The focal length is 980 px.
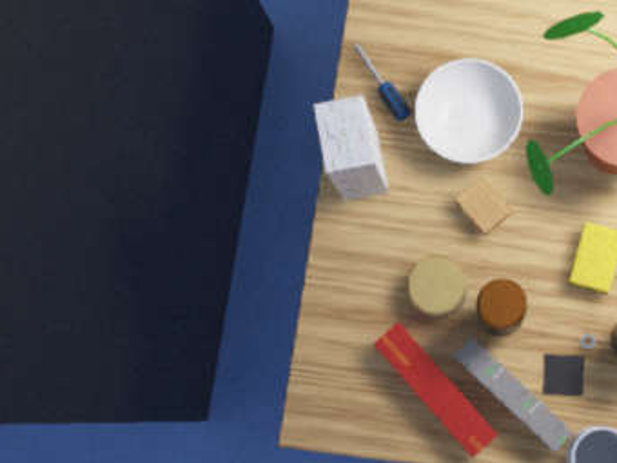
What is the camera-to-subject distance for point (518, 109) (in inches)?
53.84

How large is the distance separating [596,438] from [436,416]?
0.222 meters

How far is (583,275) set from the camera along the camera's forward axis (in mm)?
1320

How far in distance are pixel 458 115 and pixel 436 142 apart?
6.0cm

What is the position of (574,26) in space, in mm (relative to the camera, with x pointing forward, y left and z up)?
(1023, -281, 219)

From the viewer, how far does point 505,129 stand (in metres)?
1.389

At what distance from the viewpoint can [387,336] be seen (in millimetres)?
1348

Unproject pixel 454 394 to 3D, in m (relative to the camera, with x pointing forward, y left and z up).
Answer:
(1.317, -0.196, -0.221)

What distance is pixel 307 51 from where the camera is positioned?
234.7cm

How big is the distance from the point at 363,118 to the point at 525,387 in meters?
0.415

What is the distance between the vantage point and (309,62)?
7.681 feet

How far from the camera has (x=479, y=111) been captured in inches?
55.69

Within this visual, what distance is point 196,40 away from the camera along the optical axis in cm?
187.3
